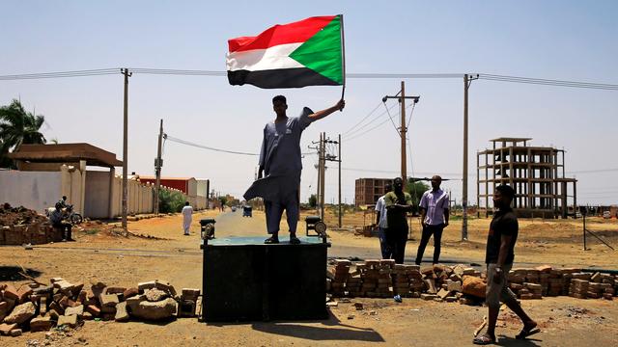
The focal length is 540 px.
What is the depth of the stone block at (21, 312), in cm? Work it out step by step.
Endpoints: (3, 322), (36, 305)
Actual size ≈ 43.2 cm
Size in the image = √((36 − 3)² + (322 − 305)²) = 37 px
Distance from the camera = focal length × actual size ÷ size in the image = 540 × 43.2 ÷ 37 = 630.5 cm
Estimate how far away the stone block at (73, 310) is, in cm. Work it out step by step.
Endpoints: (64, 310), (83, 310)
Actual size ≈ 23.2 cm
Size in the image = 83 − 64 = 19 px
Distance from the camera = focal length × actual size ÷ size in the image = 540 × 23.2 ÷ 19 = 659.4 cm
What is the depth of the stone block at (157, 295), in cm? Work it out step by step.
Endpoints: (143, 294), (168, 294)
Actual size ≈ 32.5 cm
Size in the image = 168 − 143 = 25 px
Distance from the camera = focal length × actual size ÷ size in the image = 540 × 32.5 ÷ 25 = 702.0 cm
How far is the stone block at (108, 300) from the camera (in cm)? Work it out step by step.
Endpoints: (99, 299), (119, 300)
Actual size ≈ 25.2 cm
Size in the image = √((119 − 99)² + (300 − 299)²) = 20 px
Distance from the camera = focal length × actual size ÷ size in the image = 540 × 25.2 ÷ 20 = 680.4 cm
